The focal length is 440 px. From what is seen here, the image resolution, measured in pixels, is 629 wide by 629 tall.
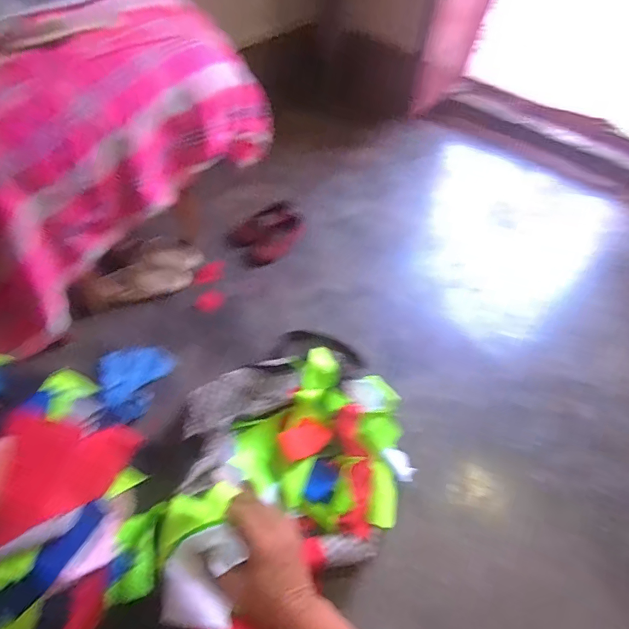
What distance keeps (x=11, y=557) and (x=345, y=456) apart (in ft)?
1.995

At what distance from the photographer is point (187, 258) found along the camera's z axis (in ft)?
3.923

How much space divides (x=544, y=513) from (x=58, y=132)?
45.83 inches

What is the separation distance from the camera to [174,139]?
868mm

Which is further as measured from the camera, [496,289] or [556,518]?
[496,289]

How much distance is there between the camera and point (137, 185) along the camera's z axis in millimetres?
834

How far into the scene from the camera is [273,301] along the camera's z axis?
3.982 ft

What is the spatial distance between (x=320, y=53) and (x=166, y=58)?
1.023 meters

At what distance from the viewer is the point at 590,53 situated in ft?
5.819

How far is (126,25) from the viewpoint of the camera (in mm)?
759

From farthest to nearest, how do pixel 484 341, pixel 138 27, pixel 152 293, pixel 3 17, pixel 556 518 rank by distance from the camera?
pixel 484 341, pixel 152 293, pixel 556 518, pixel 138 27, pixel 3 17

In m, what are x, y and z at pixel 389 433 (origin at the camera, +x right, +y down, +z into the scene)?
(0.166, 0.263, 0.969)

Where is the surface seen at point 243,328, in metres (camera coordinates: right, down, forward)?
(-0.187, 0.038, 1.157)

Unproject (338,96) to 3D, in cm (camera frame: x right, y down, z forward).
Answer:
(9.6, -85.8, 172.3)

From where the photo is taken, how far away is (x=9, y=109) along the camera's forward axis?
2.063 ft

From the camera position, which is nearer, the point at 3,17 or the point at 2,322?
the point at 3,17

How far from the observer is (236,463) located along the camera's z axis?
0.916 metres

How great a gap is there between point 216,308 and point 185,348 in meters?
0.139

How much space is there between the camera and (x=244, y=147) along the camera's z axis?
3.662ft

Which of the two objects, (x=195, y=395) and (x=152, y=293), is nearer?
(x=195, y=395)

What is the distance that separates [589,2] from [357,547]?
6.987 feet

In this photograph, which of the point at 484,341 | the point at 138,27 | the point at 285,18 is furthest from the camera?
the point at 285,18

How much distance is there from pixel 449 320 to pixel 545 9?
1421 millimetres
